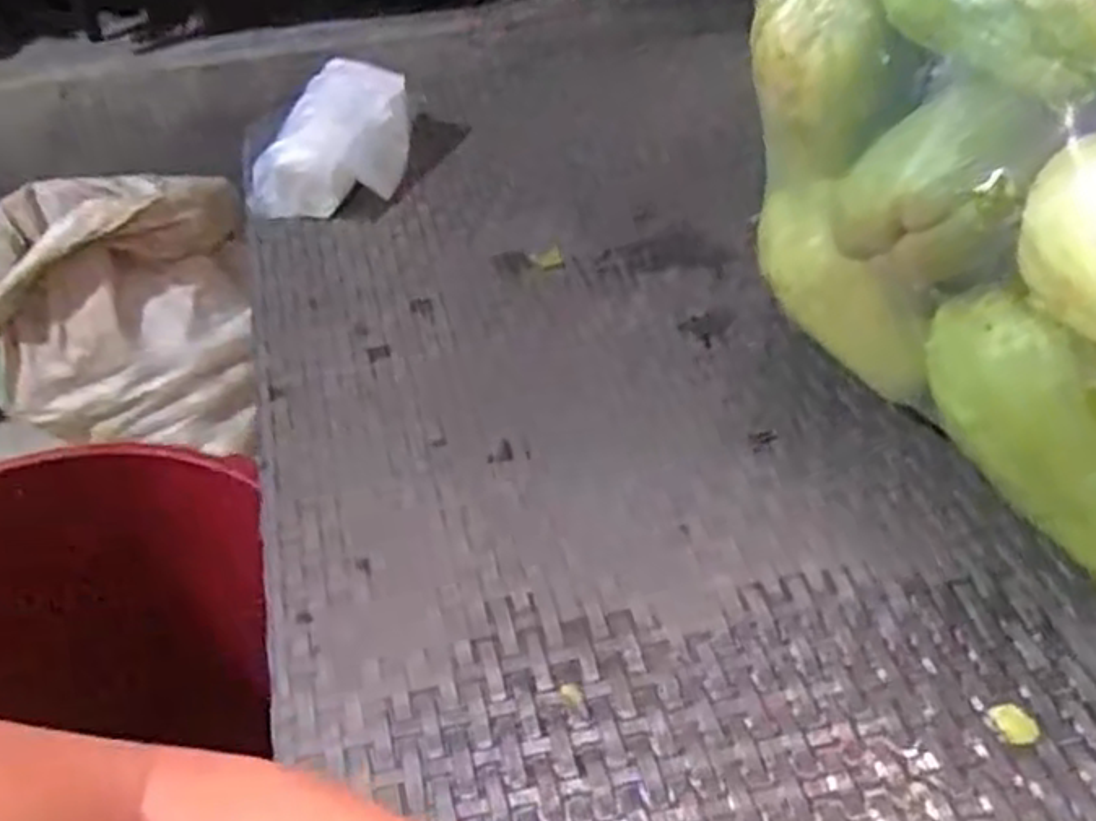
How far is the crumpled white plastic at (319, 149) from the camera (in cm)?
75.4
